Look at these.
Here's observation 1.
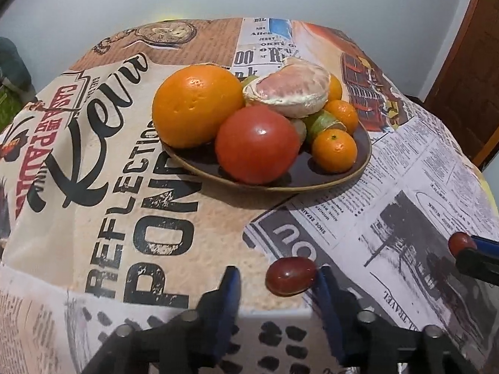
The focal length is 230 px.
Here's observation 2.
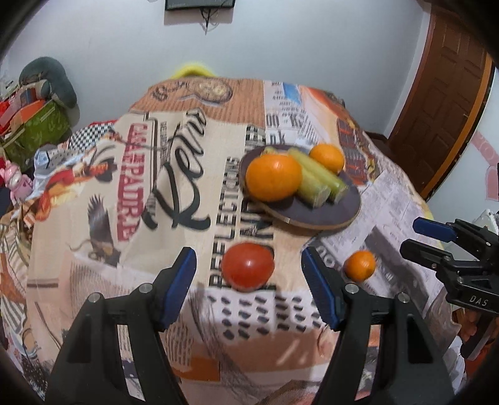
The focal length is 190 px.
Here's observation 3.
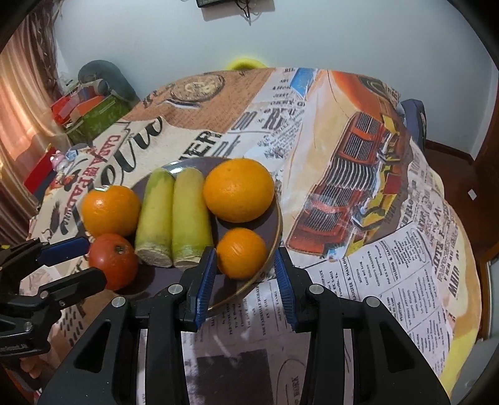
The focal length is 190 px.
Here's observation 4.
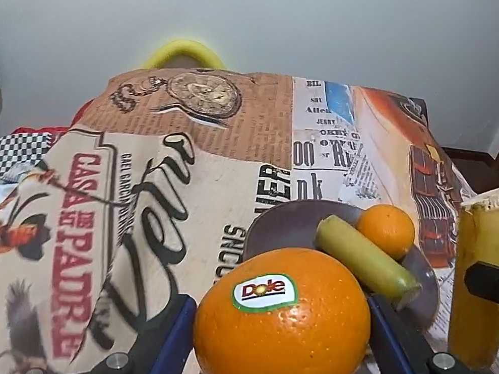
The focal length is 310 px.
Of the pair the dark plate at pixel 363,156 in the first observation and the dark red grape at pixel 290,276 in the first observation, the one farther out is the dark plate.
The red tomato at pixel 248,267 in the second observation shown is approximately 5 centimeters in width.
